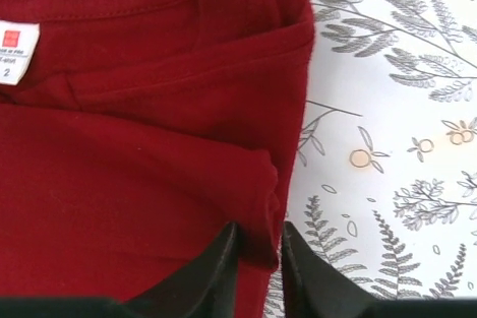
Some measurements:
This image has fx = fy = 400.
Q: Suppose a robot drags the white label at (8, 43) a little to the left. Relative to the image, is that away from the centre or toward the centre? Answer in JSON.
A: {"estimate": "away from the centre"}
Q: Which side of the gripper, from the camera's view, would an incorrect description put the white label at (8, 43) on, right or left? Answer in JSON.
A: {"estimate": "right"}
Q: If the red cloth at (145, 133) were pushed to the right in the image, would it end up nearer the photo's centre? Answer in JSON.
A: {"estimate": "yes"}
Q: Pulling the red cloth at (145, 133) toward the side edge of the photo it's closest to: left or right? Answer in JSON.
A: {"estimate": "left"}
